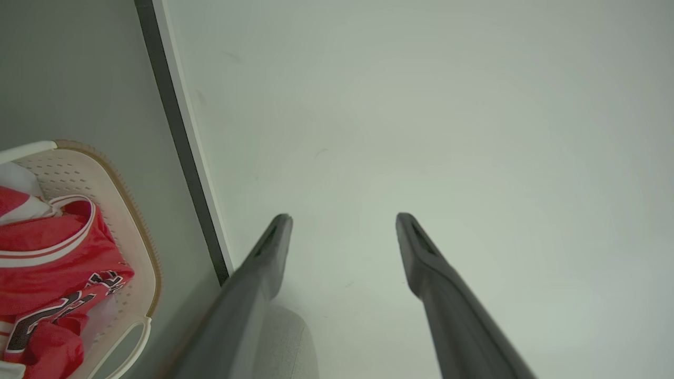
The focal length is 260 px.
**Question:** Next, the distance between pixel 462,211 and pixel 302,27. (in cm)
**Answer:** roughly 55.0 cm

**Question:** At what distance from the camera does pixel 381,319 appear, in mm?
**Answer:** roughly 856 mm

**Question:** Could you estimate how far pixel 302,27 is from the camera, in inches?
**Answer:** roughly 19.5 in

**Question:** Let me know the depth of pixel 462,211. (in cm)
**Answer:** roughly 64.2 cm

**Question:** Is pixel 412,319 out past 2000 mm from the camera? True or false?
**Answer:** false

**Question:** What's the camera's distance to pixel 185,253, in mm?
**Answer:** roughly 690 mm

